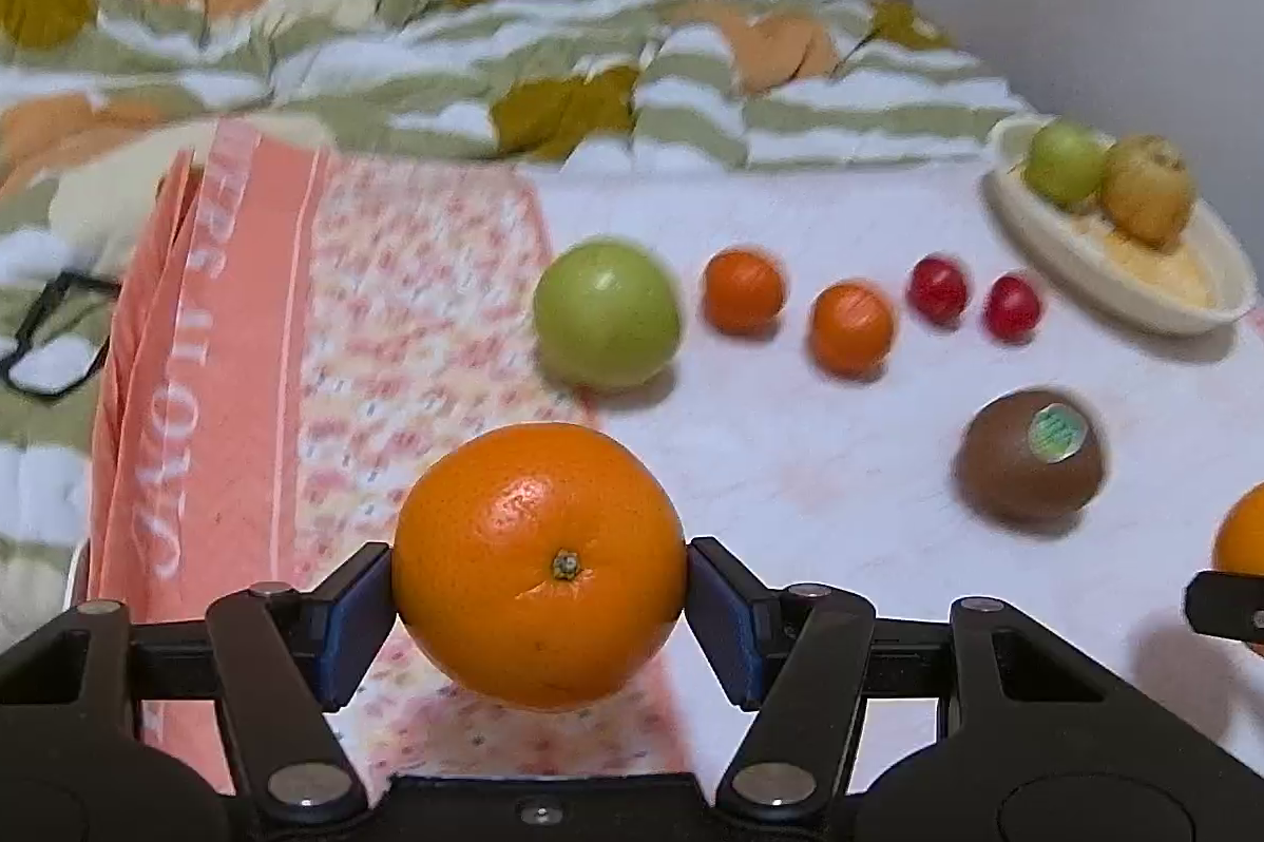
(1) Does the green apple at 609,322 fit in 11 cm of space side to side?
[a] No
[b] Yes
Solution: b
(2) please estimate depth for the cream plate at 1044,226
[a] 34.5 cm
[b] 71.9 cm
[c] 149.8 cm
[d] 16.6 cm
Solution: a
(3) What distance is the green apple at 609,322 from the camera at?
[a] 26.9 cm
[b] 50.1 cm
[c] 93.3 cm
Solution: a
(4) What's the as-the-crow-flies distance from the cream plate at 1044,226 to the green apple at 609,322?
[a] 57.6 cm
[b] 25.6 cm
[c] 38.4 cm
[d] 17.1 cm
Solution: b
